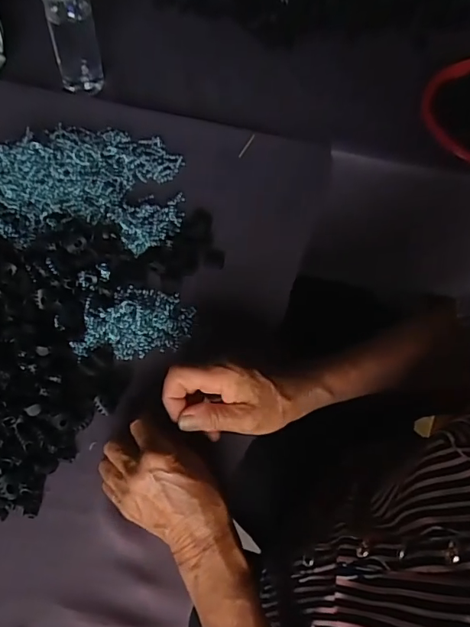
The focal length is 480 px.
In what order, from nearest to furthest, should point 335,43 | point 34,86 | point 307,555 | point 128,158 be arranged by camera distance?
point 307,555
point 128,158
point 34,86
point 335,43

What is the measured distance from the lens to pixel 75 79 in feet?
2.330

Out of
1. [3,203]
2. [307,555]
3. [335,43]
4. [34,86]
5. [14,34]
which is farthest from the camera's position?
[14,34]

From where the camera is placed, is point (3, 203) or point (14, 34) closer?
point (3, 203)

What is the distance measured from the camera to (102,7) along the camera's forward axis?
29.84 inches

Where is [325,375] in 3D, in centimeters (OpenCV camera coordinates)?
(7.3, 5.4, 41.1)

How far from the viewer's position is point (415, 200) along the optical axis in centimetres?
66.9

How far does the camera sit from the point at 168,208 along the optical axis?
56.2 centimetres

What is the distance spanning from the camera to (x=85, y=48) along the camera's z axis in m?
0.697

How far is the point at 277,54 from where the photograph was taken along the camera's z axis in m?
0.801

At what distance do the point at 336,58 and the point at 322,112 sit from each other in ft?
0.278

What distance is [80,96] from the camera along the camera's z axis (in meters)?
0.687

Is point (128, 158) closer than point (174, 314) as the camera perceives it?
No

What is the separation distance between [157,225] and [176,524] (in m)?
0.330

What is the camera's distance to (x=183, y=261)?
0.523 metres

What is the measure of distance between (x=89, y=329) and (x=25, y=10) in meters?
0.763

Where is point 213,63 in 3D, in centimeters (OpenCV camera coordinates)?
(-3.9, -37.0, 78.2)

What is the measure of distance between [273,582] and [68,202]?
44.6 cm

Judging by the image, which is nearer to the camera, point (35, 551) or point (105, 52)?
point (35, 551)

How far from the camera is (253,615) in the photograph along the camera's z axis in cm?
30.5

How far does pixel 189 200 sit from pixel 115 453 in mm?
323

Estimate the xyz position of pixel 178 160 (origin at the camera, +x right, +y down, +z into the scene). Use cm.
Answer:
(-7.3, -18.3, 61.3)

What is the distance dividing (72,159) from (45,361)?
0.273 metres
